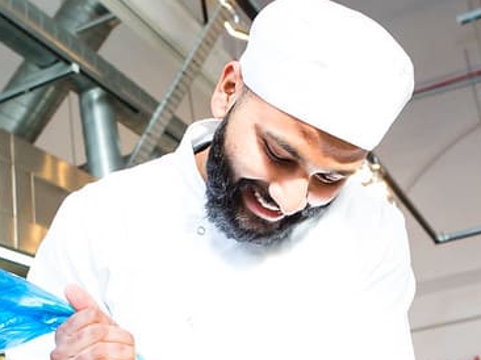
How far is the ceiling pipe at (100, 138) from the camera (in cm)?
318.8
